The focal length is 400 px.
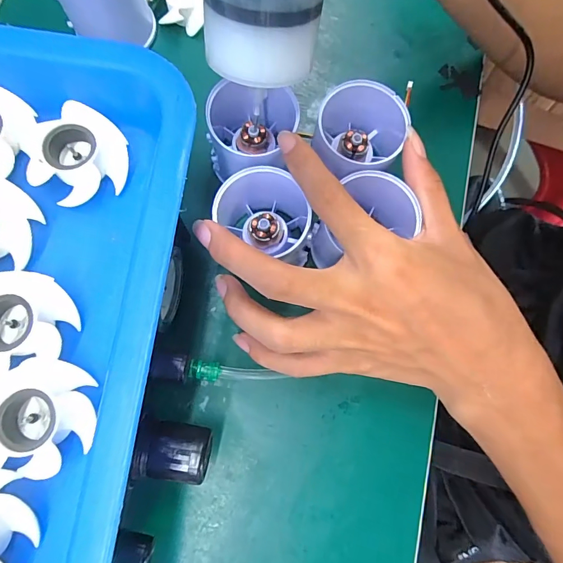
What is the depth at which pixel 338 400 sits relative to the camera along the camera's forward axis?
236 millimetres

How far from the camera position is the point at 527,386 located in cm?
19.2

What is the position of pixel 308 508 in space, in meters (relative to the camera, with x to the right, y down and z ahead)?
(0.015, 0.127, 0.221)

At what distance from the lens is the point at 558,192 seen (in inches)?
27.15

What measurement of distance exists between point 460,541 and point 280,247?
0.317m

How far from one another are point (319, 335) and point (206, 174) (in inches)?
5.38

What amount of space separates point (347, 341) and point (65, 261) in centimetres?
13.8

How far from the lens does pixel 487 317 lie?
0.187m

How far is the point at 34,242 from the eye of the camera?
0.179m

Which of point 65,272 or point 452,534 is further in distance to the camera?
point 452,534

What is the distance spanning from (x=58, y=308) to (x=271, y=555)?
172mm

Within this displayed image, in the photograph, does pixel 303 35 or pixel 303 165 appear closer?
pixel 303 35

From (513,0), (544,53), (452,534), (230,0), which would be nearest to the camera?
(230,0)

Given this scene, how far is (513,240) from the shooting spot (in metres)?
0.401

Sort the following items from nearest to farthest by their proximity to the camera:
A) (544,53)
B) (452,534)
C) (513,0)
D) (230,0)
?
(230,0), (513,0), (544,53), (452,534)

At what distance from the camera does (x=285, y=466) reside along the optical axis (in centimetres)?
22.6

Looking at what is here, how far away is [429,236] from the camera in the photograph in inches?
7.98

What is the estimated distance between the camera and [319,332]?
0.191 m

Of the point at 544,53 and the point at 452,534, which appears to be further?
the point at 452,534

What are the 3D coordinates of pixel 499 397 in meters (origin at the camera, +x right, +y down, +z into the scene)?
(0.107, 0.057, 0.194)

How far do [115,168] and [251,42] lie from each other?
8.3cm

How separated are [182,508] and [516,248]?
1.227 feet

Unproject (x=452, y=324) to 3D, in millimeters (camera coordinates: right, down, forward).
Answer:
(81, 20, 187)
